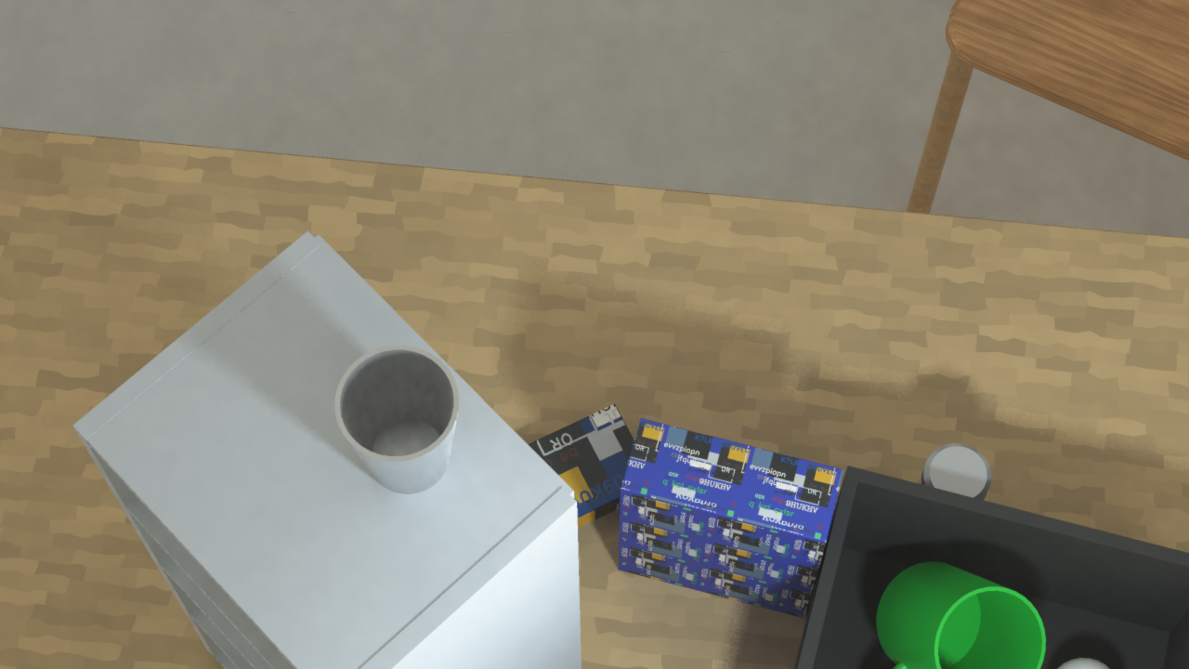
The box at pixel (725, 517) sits 5.8 feet from the camera.
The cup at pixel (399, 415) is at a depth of 4.7 feet.
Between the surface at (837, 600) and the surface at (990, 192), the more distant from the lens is the surface at (990, 192).
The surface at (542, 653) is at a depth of 5.4 feet.
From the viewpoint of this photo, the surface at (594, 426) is 6.5 feet away.
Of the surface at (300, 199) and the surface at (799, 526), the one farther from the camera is the surface at (300, 199).
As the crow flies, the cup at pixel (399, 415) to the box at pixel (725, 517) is 1.3 feet.
